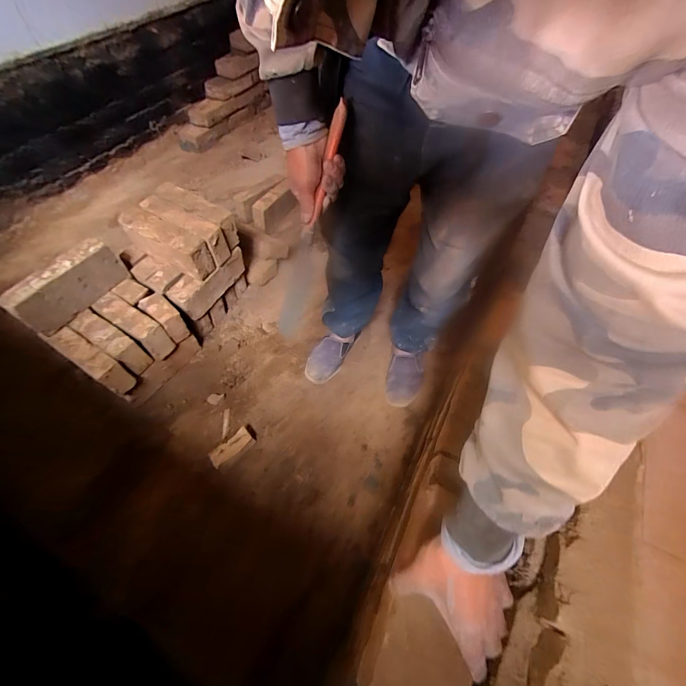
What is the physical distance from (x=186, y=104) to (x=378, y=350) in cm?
175.3

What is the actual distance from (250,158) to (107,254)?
1242mm

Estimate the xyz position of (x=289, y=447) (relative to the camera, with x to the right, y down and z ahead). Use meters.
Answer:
(-0.146, 0.286, 0.896)

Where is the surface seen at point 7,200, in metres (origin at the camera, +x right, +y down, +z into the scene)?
(-1.365, -0.582, 1.333)

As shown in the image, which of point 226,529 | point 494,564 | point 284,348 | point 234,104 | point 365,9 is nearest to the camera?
point 365,9

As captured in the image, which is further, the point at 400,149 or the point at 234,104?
the point at 234,104

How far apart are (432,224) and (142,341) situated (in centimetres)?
72.5

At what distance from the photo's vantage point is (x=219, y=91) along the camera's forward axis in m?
1.80

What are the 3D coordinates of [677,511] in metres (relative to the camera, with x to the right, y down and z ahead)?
(0.379, 0.191, 0.371)

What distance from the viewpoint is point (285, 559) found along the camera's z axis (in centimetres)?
74.9

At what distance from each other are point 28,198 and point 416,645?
6.512 ft

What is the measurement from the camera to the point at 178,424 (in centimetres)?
91.3

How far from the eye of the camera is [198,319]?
3.288ft

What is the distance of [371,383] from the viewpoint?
1.02 m

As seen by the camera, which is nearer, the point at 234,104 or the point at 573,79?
the point at 573,79

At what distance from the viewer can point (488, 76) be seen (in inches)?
8.05

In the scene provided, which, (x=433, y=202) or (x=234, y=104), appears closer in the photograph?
(x=433, y=202)

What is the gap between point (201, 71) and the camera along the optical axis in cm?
170.3

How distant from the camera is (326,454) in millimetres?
882

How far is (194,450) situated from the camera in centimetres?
88.7

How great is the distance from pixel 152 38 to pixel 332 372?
1709 millimetres

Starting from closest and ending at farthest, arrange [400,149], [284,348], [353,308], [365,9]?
[365,9] → [400,149] → [353,308] → [284,348]

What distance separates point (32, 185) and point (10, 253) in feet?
1.00
